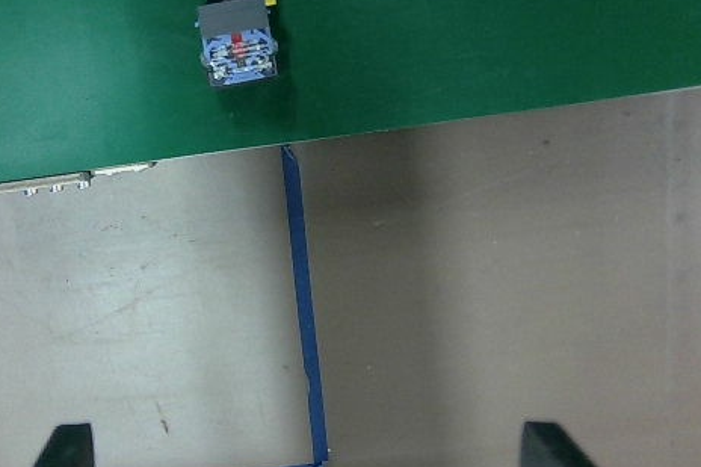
(1) What vertical correction in the tool frame aligns the tool tip with the red button at [224, 9]?
Solution: Up 12.2 cm.
(2) For the next grasp on the red button at [224, 9], shift left or shift right?
Solution: Left.
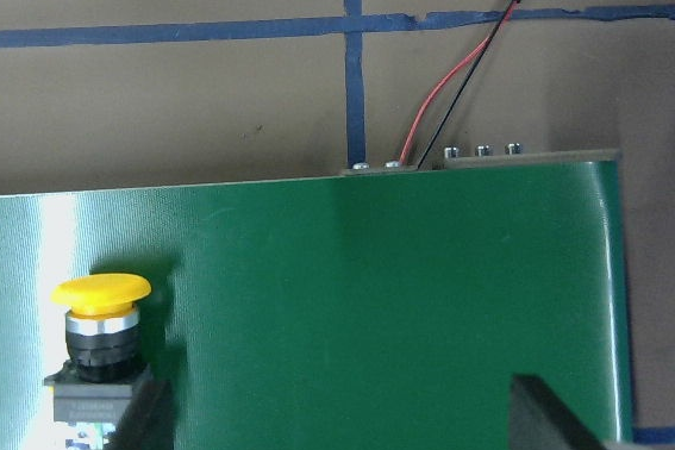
(3) For the next grasp on the yellow button at [98, 345], shift left or shift right?
Solution: Left.
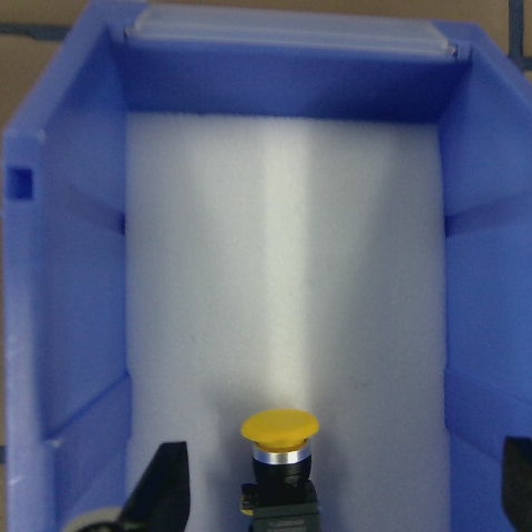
(4) For the next grasp on the black collar at [282, 470], shift left or shift right?
Solution: Left.
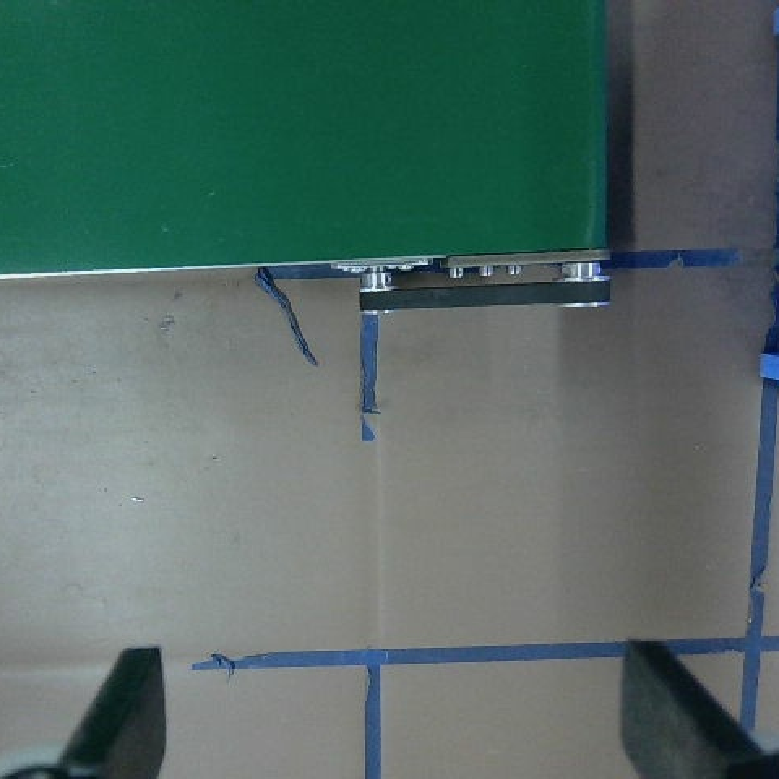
(5) For the next grasp on the green belt at [200, 130], shift left or shift right?
Solution: Left.
